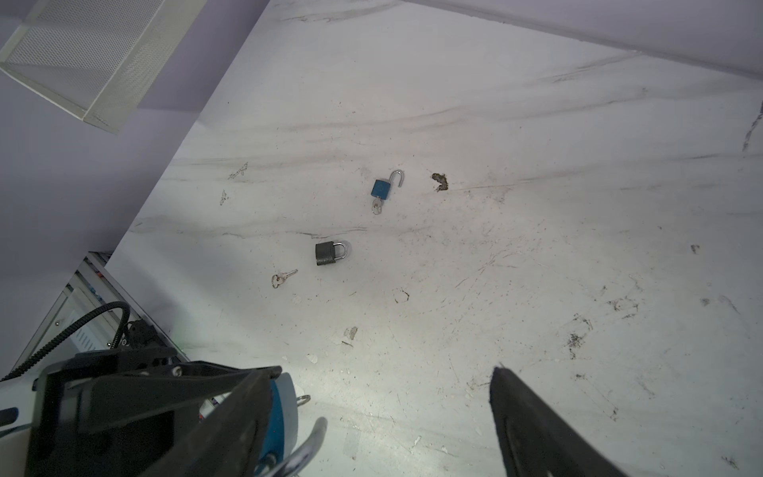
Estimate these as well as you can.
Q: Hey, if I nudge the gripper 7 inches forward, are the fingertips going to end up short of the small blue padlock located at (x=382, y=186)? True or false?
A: True.
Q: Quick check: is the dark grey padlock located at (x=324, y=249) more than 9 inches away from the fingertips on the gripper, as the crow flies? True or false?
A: True.
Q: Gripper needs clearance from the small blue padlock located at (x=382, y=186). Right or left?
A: left
